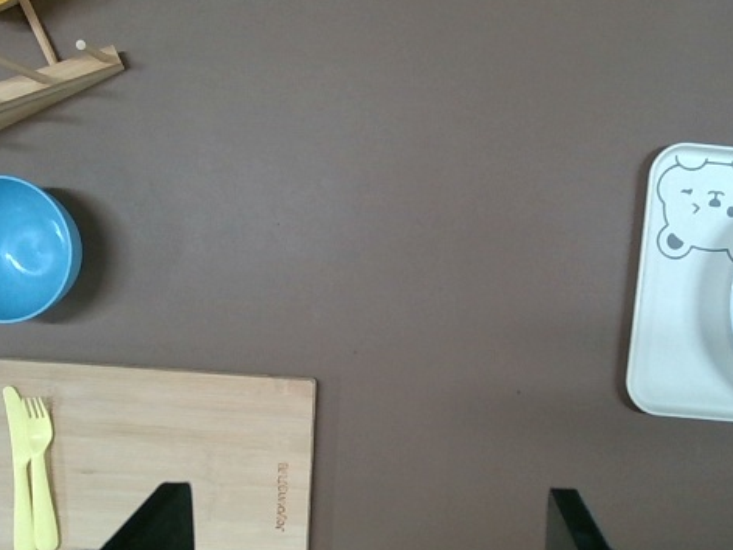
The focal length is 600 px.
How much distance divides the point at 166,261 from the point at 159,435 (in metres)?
0.17

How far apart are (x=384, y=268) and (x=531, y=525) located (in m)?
0.30

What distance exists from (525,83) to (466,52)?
0.07m

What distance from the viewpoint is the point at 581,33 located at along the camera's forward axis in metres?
0.58

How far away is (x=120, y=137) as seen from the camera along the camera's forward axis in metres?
0.61

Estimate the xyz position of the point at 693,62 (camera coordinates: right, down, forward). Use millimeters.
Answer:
(319, -207, 569)

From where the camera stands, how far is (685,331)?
57.1cm

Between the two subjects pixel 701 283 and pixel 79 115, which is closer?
pixel 701 283

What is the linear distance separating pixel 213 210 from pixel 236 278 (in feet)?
0.23

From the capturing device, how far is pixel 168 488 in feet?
0.48

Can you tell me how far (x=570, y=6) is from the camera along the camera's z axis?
1.895 ft

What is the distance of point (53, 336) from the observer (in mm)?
623

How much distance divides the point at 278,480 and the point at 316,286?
19.5 centimetres

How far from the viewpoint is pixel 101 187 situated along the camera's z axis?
0.62 m

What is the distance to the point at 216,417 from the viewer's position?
1.962 ft

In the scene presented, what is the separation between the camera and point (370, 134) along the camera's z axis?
1.953 ft

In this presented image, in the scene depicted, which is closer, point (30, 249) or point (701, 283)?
point (701, 283)

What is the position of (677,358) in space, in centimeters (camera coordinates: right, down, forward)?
(30.8, 8.2, 57.1)

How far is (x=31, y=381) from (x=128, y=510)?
15.9 centimetres

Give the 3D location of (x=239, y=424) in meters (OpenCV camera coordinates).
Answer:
(-0.124, 0.148, 0.596)

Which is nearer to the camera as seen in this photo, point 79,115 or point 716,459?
point 716,459
